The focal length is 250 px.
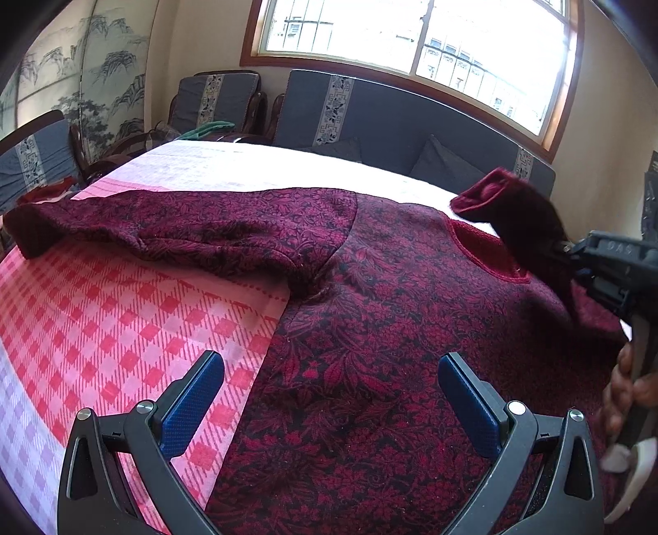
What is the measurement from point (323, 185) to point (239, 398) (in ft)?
1.042

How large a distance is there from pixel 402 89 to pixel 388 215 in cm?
109.1

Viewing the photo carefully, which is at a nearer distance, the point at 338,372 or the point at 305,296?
the point at 338,372

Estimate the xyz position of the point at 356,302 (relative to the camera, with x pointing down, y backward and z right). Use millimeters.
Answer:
(17, -176, 19)

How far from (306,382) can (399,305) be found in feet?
0.300

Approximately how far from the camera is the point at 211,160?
14.97 inches

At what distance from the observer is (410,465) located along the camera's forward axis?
10.1cm

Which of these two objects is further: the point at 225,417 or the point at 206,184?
the point at 206,184

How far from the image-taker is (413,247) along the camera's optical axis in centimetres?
25.5

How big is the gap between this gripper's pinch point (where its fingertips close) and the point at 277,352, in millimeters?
35

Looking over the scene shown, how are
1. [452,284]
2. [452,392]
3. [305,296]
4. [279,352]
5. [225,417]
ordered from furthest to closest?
[452,284], [305,296], [279,352], [225,417], [452,392]

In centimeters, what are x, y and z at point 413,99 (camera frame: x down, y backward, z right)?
(-85.0, -93.5, 39.9)

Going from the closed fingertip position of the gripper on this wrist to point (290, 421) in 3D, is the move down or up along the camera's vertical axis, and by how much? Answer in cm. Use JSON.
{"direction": "down", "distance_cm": 3.9}

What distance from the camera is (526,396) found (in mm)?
143

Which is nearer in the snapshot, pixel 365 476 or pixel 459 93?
pixel 365 476

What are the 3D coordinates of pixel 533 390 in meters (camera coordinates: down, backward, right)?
(0.096, -0.147, 0.175)

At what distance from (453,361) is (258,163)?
42.1 centimetres

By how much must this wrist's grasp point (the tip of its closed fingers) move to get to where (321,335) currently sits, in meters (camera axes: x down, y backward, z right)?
(0.000, -0.022, -0.004)

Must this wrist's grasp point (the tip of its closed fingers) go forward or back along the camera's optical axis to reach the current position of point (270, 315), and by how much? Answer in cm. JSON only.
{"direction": "forward", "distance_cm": 4.7}

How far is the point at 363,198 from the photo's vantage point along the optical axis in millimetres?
304

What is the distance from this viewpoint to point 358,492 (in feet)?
0.291

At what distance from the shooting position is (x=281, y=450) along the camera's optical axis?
0.336ft

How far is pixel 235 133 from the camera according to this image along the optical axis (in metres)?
0.939

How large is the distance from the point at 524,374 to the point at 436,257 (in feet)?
0.502

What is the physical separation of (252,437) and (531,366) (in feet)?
0.761

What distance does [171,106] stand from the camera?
3.489 feet

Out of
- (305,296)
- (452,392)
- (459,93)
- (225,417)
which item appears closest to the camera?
(452,392)
